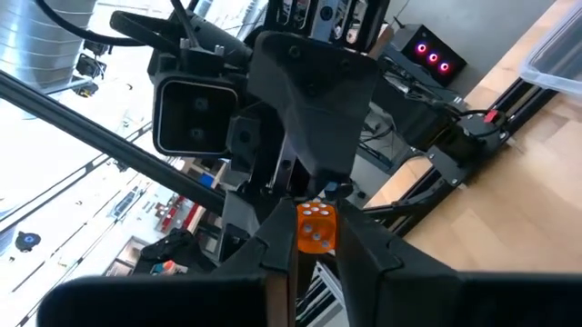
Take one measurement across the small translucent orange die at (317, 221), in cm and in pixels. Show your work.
True span ≈ 1.8 cm
Edges: (317, 202), (317, 253)
Span in pixels = 253 - 202 = 51 px
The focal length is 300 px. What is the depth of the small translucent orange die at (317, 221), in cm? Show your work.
Distance from the camera = focal length × true span / span in pixels = 300 × 1.8 / 51 = 10.6 cm
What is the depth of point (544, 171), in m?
0.421
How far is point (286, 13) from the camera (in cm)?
16.1
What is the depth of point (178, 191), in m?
0.575
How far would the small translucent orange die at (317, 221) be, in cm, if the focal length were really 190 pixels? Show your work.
Distance from the camera = focal length × true span / span in pixels = 190 × 1.8 / 51 = 6.7 cm
